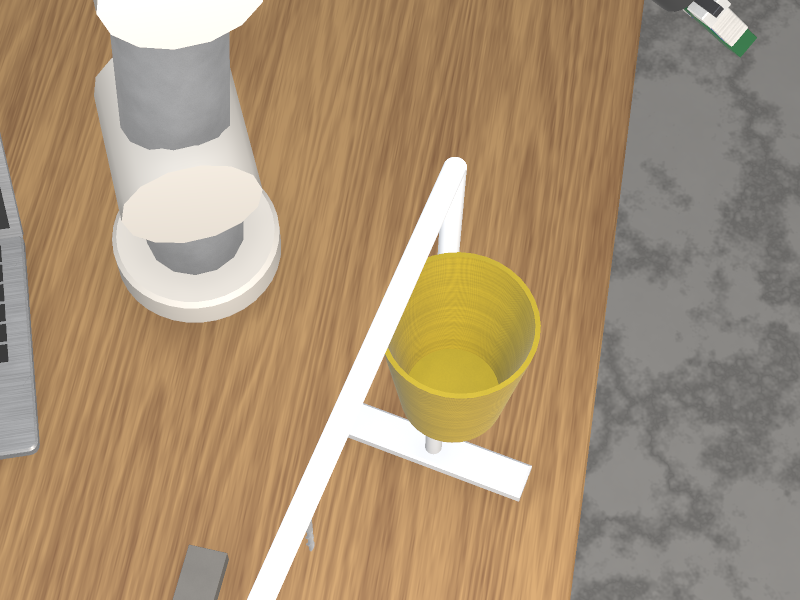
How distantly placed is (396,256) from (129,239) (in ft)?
0.752

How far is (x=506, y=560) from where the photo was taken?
51.20 inches

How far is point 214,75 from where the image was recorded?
1144 millimetres

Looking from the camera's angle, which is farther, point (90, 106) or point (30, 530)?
point (90, 106)

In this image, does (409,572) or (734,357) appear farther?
(734,357)

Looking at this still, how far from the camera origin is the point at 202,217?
4.131 ft

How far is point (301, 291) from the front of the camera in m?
1.406

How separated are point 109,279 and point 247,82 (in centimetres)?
23.2

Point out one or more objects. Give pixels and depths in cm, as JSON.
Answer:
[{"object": "cup", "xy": [462, 345], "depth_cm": 101.7}]

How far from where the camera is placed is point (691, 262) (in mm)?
2458

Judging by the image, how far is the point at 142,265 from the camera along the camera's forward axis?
4.517 feet

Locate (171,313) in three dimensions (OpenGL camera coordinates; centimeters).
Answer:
(-19.2, -1.1, -137.7)

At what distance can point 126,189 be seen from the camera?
121.2 cm

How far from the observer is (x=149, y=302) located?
1.377 meters

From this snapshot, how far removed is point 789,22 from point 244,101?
1.425 meters

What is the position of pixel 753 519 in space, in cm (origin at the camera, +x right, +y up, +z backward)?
(49.1, -30.5, -227.7)

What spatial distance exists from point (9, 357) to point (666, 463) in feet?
3.921

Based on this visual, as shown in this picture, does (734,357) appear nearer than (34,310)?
No
